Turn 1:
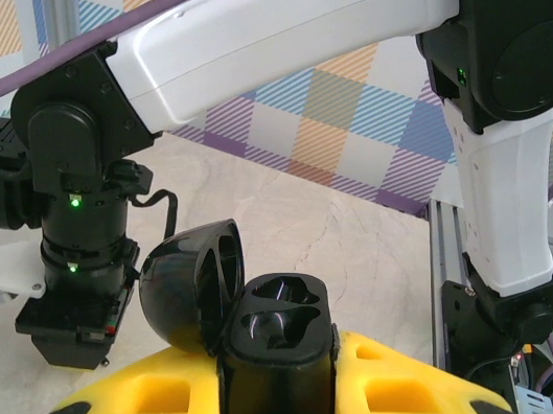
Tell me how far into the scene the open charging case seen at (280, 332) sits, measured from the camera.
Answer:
Around 8.2 centimeters
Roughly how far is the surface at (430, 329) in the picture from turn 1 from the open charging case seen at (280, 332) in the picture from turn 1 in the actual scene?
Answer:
Around 46.9 centimeters
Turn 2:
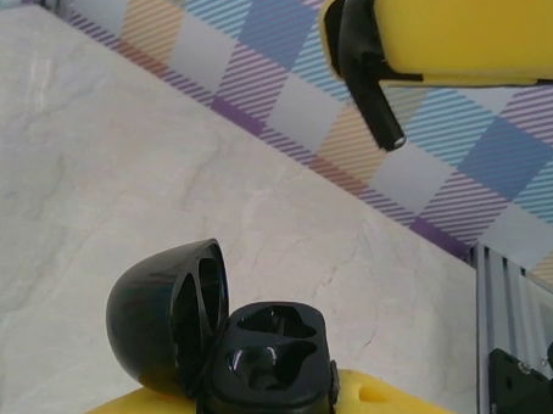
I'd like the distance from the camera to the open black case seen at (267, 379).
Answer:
Around 8.0 centimeters
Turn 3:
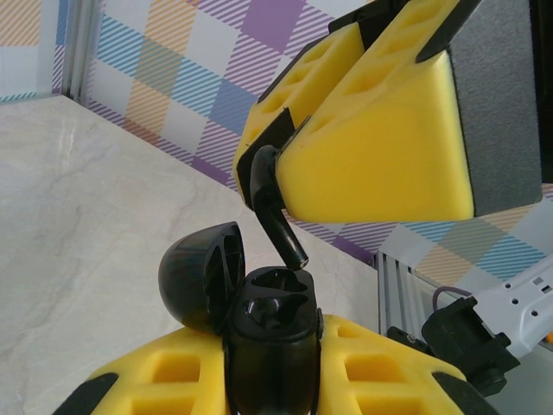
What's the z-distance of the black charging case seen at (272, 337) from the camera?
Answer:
Around 6.6 centimeters
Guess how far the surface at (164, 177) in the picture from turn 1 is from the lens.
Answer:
Around 63.0 centimeters
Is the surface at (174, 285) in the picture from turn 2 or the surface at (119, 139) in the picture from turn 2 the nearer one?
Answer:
The surface at (174, 285) in the picture from turn 2
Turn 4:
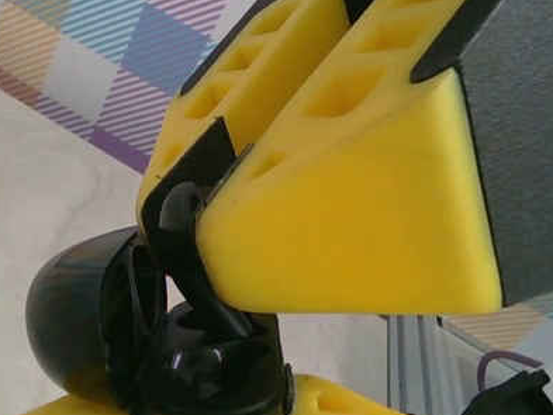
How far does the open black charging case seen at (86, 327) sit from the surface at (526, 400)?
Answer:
Around 39.2 centimeters
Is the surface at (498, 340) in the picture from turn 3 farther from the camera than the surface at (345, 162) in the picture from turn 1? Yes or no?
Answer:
No
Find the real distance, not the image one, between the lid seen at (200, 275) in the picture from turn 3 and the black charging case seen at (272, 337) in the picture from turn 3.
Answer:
Around 1.9 centimeters
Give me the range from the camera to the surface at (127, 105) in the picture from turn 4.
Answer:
Around 69.8 centimeters
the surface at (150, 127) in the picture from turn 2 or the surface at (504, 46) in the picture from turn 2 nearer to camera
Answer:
The surface at (504, 46) in the picture from turn 2
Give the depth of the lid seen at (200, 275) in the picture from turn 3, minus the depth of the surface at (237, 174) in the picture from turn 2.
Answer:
-49.5 centimeters
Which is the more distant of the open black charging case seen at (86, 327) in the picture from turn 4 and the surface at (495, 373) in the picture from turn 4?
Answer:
The surface at (495, 373) in the picture from turn 4
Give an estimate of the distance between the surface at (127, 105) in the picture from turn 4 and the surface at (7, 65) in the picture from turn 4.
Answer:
Around 17.8 centimeters
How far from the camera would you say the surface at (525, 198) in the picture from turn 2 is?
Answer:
Around 64.6 centimeters
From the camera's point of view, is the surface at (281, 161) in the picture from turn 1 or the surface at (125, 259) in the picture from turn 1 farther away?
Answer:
The surface at (281, 161) in the picture from turn 1
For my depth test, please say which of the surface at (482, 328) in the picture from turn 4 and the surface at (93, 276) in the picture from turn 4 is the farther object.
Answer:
The surface at (482, 328) in the picture from turn 4
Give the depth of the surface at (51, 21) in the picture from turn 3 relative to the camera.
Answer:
Around 61.1 centimeters
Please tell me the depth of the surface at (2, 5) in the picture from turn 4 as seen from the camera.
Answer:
Around 67.1 centimeters
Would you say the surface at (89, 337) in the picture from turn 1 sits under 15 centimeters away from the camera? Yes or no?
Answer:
No
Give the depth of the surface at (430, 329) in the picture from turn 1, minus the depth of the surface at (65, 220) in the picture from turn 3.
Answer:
7.2 centimeters
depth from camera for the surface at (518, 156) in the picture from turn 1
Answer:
Around 27.7 centimeters
